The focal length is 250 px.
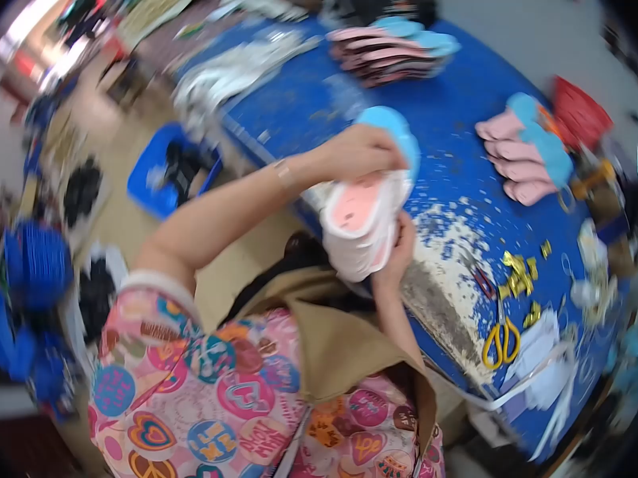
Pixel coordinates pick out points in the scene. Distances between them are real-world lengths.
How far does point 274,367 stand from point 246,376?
1.15 inches

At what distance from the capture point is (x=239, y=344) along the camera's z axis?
0.18m

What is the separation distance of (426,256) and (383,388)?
0.27 metres

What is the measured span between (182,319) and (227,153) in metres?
0.70

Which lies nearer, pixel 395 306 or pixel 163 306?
pixel 163 306

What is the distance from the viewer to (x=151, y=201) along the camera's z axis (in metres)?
1.14

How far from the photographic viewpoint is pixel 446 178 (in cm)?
44.9

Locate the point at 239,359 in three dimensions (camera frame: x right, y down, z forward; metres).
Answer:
(-0.065, 0.099, 0.175)

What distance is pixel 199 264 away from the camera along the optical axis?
0.27 meters

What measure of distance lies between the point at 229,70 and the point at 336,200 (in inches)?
21.30

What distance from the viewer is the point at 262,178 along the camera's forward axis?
9.97 inches

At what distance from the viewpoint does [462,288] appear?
0.41 meters

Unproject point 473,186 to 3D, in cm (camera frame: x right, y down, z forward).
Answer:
(33.8, -11.4, 44.6)

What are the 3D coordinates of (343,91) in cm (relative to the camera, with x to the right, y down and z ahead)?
(6.0, -35.0, 50.3)

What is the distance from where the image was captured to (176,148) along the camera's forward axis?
47.27 inches

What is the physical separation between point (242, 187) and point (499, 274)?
1.649ft

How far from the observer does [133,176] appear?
42.84 inches

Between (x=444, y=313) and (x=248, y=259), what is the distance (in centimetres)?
93.4

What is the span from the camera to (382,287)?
0.37 meters
